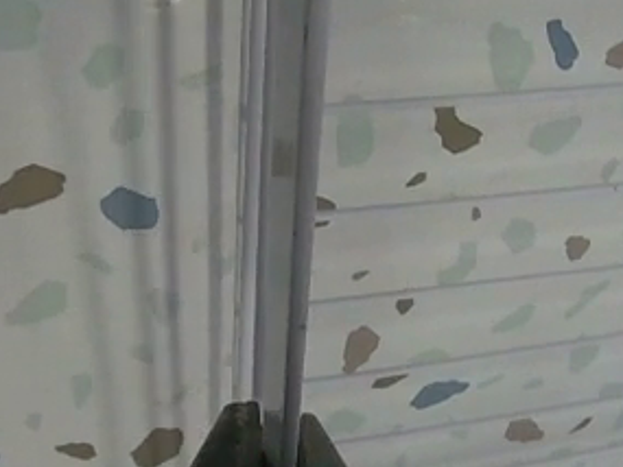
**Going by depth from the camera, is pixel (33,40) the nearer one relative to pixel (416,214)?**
Yes

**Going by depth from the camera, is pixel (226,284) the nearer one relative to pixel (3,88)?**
No

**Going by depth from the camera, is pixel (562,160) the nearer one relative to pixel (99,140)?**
No

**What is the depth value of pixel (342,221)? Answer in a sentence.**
Pixel (342,221) sits 0.243 m from the camera.

